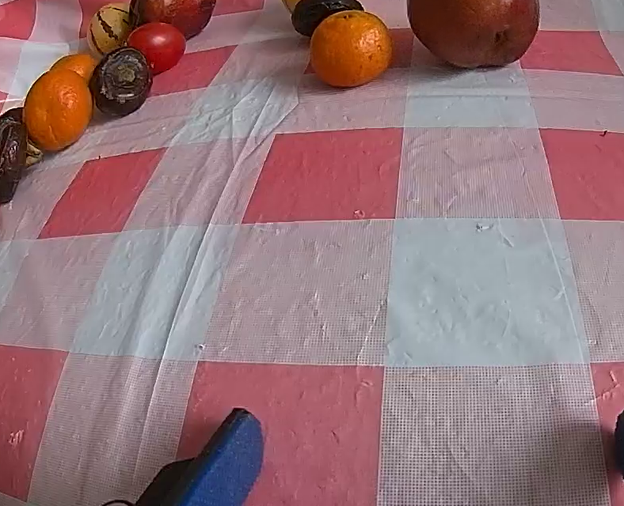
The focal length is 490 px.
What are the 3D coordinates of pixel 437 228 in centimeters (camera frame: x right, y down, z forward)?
(4.1, -0.8, 15.6)

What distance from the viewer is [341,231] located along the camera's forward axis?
16.5 centimetres

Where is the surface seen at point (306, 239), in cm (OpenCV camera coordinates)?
(-0.2, -0.5, 16.6)

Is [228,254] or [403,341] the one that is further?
[228,254]

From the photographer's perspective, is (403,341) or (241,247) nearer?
(403,341)

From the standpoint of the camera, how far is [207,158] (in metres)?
0.213

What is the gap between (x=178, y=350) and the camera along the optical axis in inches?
5.81

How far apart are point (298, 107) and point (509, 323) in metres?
0.147

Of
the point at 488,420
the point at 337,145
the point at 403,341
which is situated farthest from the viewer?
the point at 337,145

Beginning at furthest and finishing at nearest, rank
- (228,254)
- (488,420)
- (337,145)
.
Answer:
(337,145), (228,254), (488,420)

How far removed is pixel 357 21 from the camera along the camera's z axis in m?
0.211

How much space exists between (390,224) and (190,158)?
0.105 metres

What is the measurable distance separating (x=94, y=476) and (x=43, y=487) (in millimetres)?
23

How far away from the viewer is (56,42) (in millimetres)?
364

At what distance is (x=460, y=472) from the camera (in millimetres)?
104

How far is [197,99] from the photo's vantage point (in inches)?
10.12

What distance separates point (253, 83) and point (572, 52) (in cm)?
17.6

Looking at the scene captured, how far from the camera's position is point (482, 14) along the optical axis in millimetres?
186

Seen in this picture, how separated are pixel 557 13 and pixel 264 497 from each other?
297 mm

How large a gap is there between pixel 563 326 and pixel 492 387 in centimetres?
2.9

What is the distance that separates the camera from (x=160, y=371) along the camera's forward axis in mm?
144

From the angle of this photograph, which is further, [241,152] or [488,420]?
[241,152]

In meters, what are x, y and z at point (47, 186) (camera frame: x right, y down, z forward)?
(-0.148, -0.037, 0.239)
